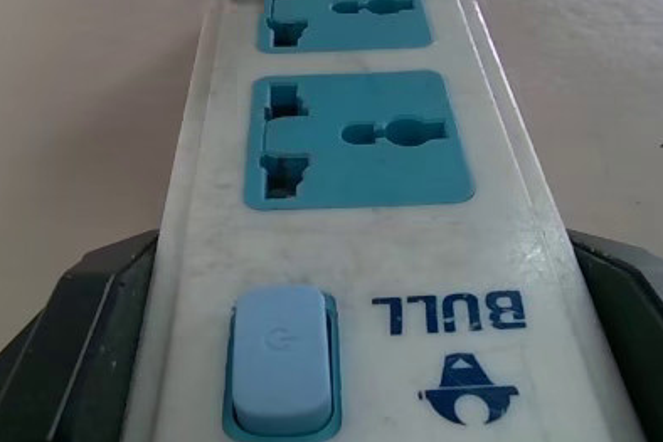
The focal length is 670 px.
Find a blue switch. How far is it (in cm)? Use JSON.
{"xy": [281, 362], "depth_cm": 7.1}
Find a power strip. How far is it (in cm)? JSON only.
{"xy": [443, 427], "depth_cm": 6.9}
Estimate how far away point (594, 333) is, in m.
0.075
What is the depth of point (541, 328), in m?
0.076
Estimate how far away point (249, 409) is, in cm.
6.8
